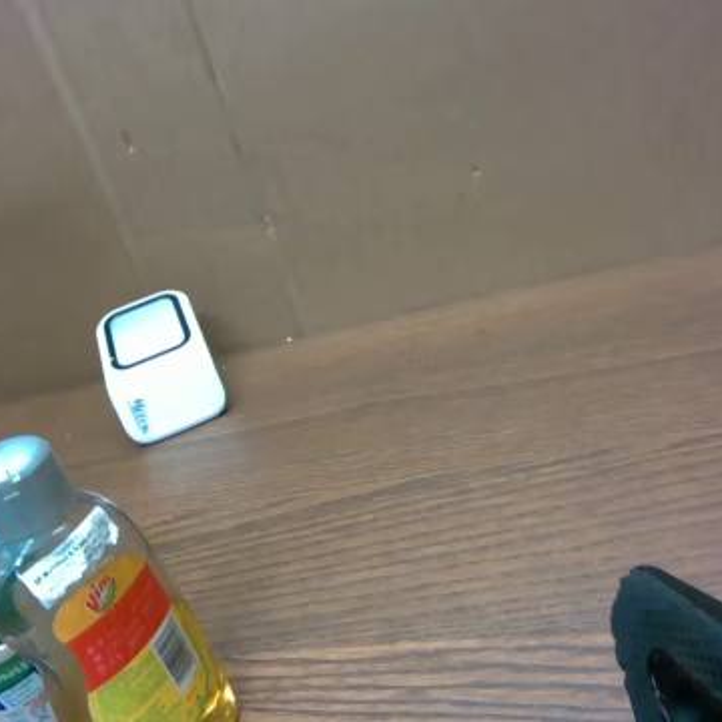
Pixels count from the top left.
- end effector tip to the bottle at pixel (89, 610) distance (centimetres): 16.2
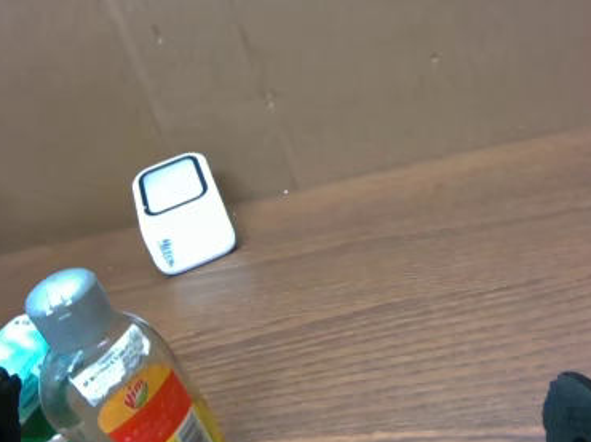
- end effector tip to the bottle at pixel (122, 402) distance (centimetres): 16.1
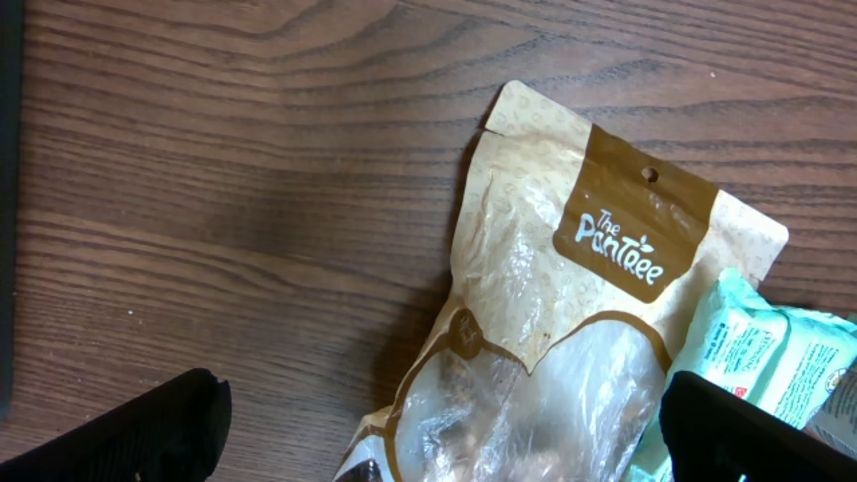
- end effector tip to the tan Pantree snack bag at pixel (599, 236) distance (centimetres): 11.8
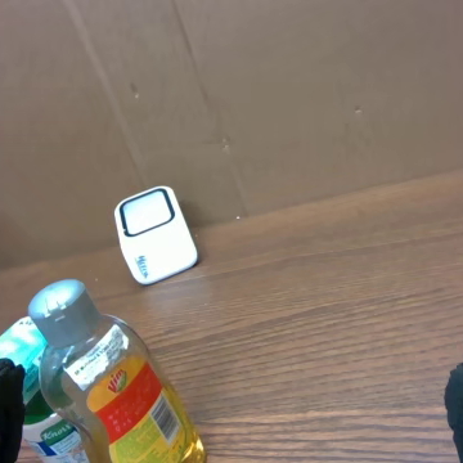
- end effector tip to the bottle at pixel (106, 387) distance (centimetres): 16.1
